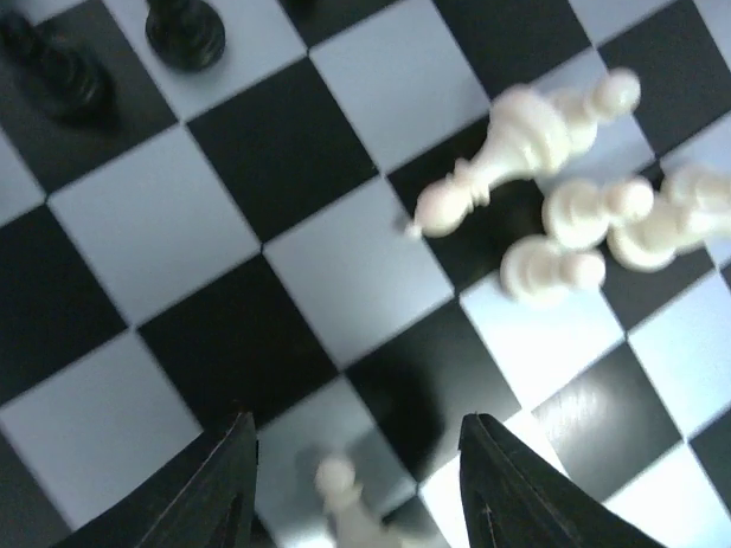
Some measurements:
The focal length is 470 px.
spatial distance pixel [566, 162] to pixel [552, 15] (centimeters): 3.6
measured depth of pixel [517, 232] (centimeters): 11.0
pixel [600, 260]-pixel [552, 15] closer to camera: pixel [600, 260]
